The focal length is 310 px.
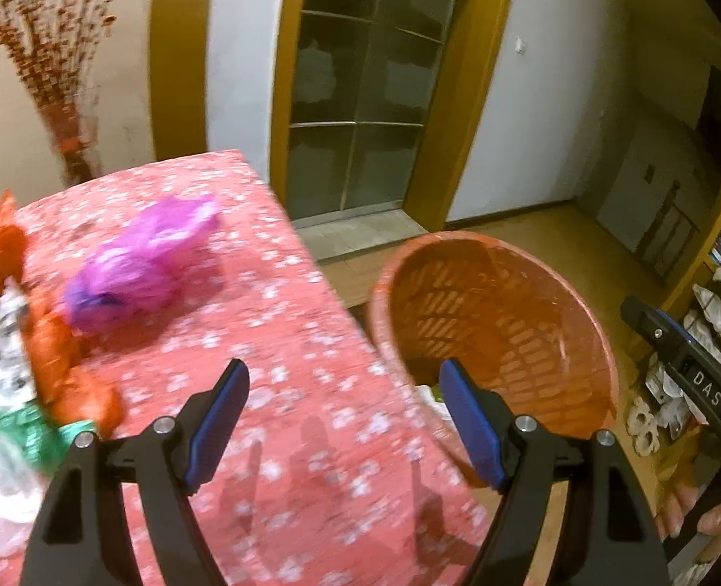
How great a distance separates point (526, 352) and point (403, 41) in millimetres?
1422

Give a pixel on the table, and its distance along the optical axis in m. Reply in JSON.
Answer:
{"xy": [297, 459], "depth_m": 0.139}

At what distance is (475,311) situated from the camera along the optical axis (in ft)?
1.324

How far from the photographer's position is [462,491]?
138mm

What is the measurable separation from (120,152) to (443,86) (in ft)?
4.810

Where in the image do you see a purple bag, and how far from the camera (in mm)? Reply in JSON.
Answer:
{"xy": [144, 265], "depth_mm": 149}

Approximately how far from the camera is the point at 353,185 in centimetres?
155.1

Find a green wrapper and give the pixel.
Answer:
(30, 429)

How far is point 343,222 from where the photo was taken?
1.673 meters

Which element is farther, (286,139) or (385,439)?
(286,139)

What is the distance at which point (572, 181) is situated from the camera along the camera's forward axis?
2.616m

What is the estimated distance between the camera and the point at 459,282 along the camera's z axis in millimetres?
379

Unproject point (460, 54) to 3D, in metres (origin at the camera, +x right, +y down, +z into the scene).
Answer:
(0.514, -1.165, 1.100)

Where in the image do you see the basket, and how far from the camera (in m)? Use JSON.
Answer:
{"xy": [496, 309], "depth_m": 0.389}

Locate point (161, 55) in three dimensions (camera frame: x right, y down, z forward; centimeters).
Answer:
(-49.3, -59.7, 46.2)

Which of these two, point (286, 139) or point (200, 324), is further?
point (286, 139)

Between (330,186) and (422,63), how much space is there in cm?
82.3

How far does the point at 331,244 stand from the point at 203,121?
92.4 centimetres

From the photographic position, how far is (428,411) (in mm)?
182

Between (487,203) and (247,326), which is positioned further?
(487,203)

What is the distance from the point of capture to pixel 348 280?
136.6cm
